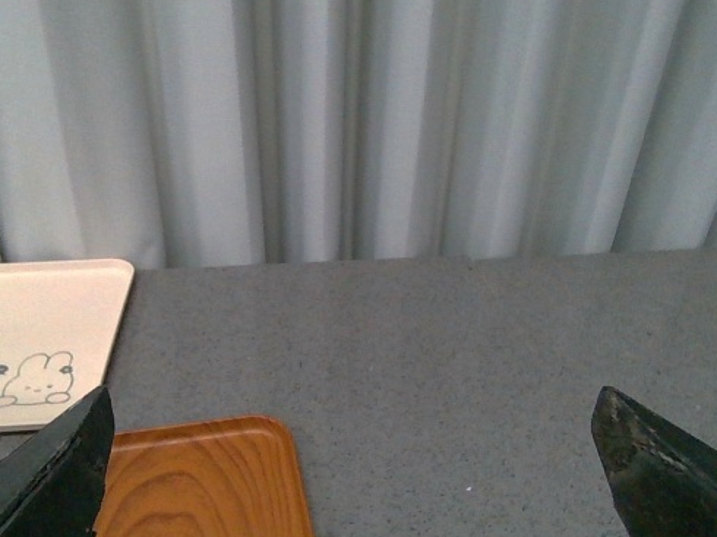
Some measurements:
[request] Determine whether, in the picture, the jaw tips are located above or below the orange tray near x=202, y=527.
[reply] Above.
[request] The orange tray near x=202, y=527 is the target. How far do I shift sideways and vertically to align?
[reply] 70 millimeters to the left, then 281 millimeters down.
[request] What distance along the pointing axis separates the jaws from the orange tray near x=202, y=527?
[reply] Roughly 179 millimeters.
